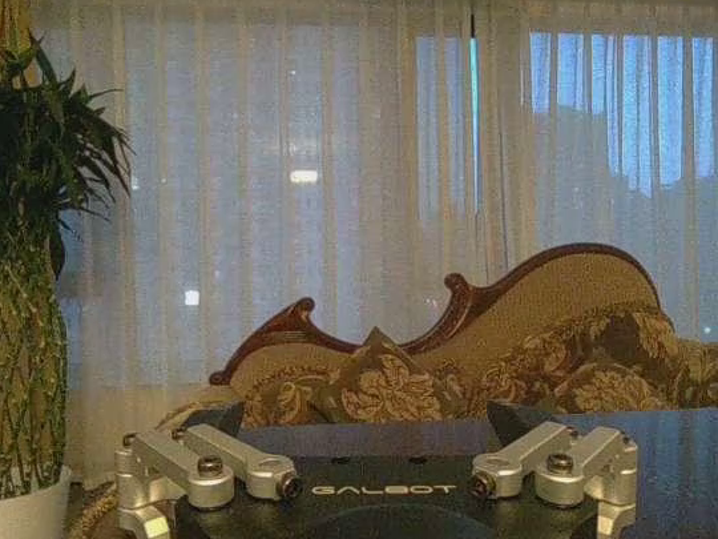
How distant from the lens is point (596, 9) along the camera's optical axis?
8.938ft

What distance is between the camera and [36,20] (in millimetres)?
2335

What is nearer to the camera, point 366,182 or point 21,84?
point 21,84

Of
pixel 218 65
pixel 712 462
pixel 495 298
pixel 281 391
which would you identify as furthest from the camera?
pixel 218 65

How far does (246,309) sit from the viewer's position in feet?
8.193

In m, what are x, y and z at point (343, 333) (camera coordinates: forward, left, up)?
(2.553, 0.076, -0.313)

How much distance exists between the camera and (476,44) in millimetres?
2646

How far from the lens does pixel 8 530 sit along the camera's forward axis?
1528 mm

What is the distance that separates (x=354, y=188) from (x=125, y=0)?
1350 mm

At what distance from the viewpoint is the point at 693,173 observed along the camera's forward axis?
278.6 centimetres

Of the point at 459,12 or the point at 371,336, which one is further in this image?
the point at 459,12

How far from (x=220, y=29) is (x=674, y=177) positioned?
7.846ft

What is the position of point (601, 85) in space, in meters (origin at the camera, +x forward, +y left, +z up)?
(2.732, -1.230, 0.930)

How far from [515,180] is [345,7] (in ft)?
3.861

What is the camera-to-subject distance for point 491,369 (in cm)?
174.1

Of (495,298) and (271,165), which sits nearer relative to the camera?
(495,298)

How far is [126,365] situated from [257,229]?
887 millimetres

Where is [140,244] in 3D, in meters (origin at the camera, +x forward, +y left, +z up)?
(2.424, 1.026, 0.118)

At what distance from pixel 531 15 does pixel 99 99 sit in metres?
2.104

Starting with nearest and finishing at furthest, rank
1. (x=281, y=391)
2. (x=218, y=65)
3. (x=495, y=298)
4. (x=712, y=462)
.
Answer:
1. (x=712, y=462)
2. (x=281, y=391)
3. (x=495, y=298)
4. (x=218, y=65)

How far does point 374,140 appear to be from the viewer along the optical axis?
101.16 inches

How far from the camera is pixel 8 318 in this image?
1.594 meters

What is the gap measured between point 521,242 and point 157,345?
1.857 metres
